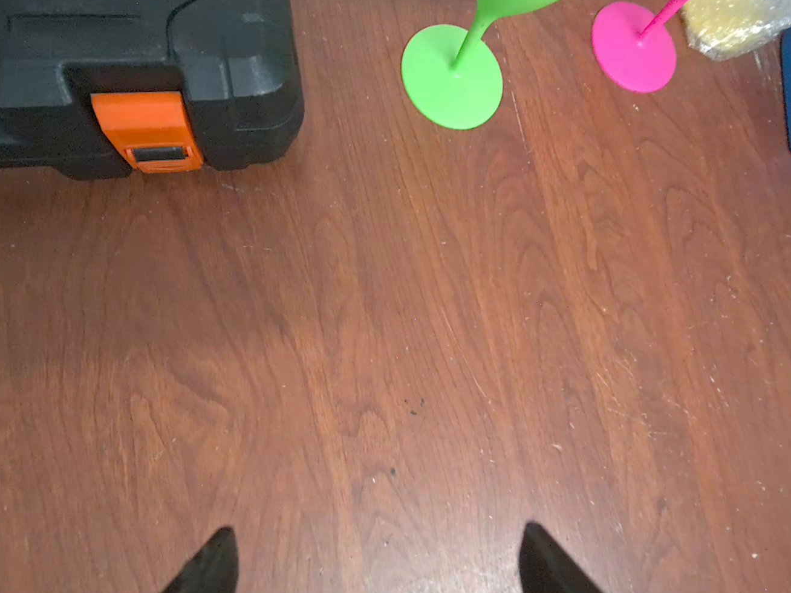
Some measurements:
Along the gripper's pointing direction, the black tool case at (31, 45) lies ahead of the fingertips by 12.0 centimetres.
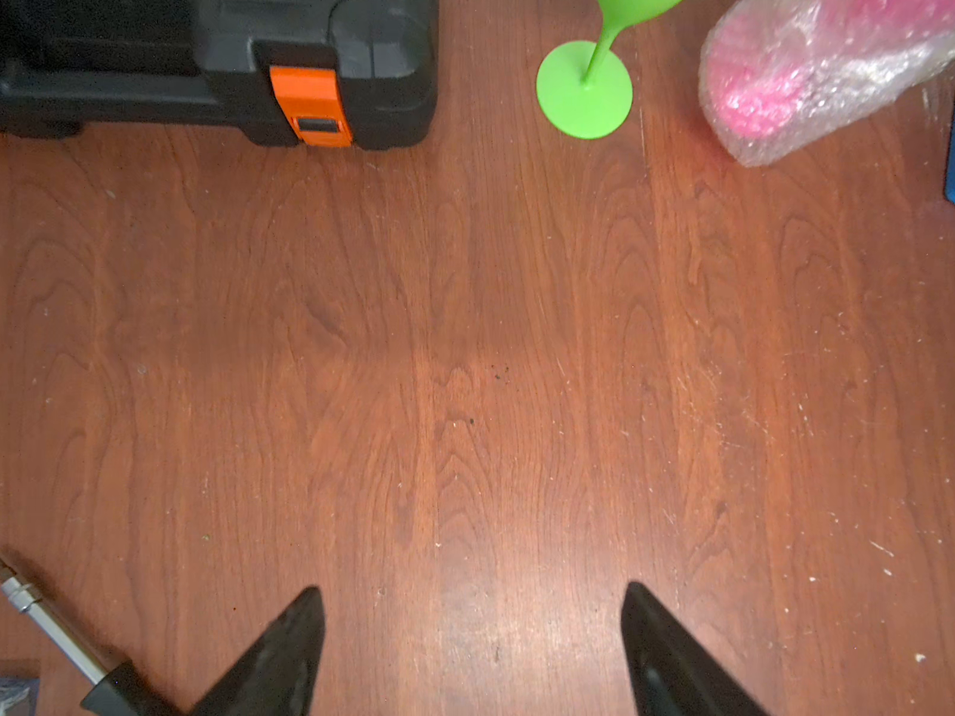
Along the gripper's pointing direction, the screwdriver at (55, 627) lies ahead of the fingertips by 7.9 centimetres.
